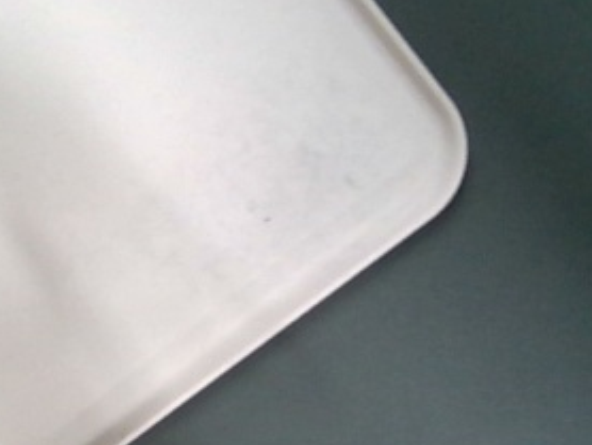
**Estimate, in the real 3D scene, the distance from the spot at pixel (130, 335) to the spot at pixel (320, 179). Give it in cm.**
roughly 11.0 centimeters

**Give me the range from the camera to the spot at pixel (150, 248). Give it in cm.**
Depth: 36.9 centimeters.

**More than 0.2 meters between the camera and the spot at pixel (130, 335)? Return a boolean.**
True

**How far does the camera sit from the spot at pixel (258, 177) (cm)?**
It's 36.9 centimeters away.

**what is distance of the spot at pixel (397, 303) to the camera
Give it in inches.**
Looks like 14.6 inches.

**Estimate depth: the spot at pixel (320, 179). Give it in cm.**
Roughly 36.9 centimeters.

